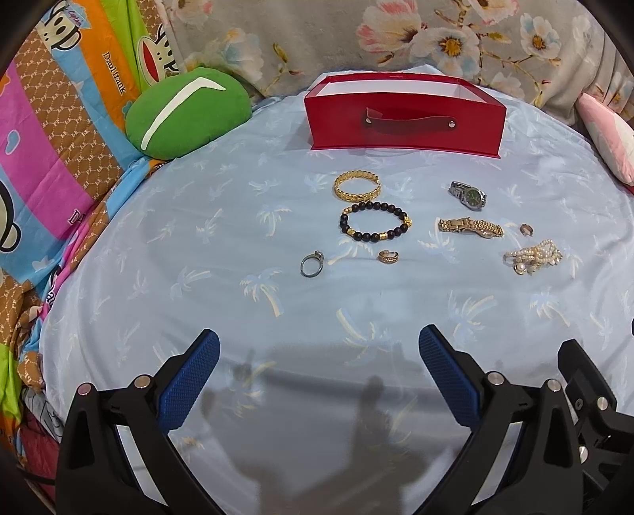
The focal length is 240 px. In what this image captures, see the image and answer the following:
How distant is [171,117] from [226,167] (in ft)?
0.93

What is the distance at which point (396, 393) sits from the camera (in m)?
0.14

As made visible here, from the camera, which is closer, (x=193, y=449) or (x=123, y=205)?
(x=193, y=449)

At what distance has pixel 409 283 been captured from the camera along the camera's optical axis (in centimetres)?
18.9

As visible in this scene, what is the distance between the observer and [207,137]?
523 mm

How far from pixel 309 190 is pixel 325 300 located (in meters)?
0.16

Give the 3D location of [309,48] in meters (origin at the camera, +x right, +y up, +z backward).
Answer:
(-0.021, 0.568, -0.484)

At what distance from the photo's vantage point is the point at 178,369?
2.90 inches

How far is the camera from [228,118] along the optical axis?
0.54 m

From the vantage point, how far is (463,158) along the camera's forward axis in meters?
0.30

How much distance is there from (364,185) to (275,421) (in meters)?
0.27

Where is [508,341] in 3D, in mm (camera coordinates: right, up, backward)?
(147, -64, -136)

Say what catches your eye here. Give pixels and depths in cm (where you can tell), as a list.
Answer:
- green cushion [186, 111]: 47.5 cm
- gold bangle [358, 185]
- red box [404, 115]: 29.9 cm
- bead bracelet [375, 227]
- pale-blue palm-print sheet [198, 254]: 25.7 cm

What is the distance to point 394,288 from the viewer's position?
0.19 meters

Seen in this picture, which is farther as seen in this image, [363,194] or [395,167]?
[395,167]

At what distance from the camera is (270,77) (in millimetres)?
569

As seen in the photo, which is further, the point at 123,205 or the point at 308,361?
the point at 123,205

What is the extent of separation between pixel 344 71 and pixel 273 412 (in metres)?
0.76
